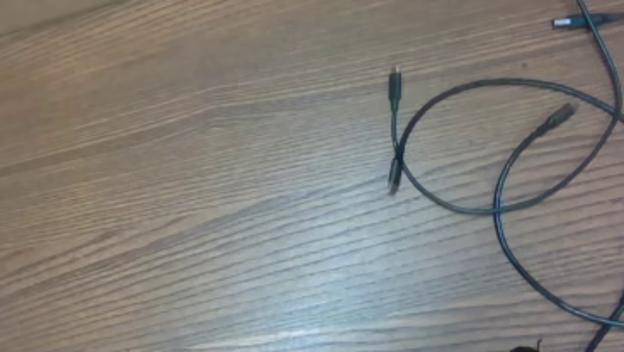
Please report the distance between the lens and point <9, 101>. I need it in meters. 0.572 m
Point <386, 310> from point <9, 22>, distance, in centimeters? 50.4 cm
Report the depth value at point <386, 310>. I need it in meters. 0.483 m
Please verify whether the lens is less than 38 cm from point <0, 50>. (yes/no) no
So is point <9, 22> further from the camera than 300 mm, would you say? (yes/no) yes
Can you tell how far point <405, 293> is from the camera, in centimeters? 48.5 cm
